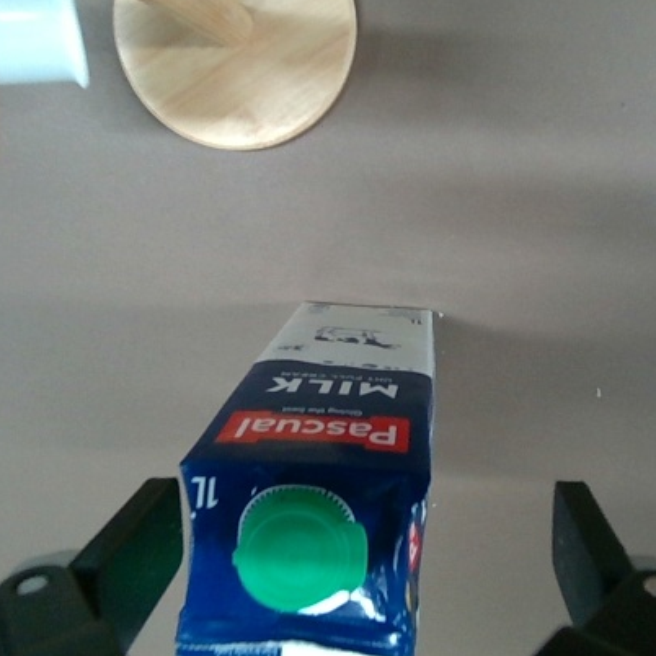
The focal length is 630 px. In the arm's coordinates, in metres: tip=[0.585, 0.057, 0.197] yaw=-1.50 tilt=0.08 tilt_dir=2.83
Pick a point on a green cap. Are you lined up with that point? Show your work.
Green cap: at (301, 554)
Spot straight below the gripper: (369, 503)
Error right in the picture: about -0.018 m
Error up in the picture: about -0.010 m
Picture right, in the arm's axes = (cos(yaw), sin(yaw)) = (cos(-1.50), sin(-1.50)) = (0.071, -0.997)
Picture up, in the arm's axes = (-sin(yaw), cos(yaw)) = (0.997, 0.071)
Move = error right * picture right + error up * picture up = -0.018 * (0.071, -0.997) + (-0.010) * (0.997, 0.071) = (-0.011, 0.017) m
New position = tip + move = (0.585, 0.057) + (-0.011, 0.017) = (0.574, 0.074) m
Distance to move = sqrt((-0.011)^2 + 0.017^2) = 0.02025 m
Lined up (within 0.02 m)? 0.02025 >= 0.02, so no
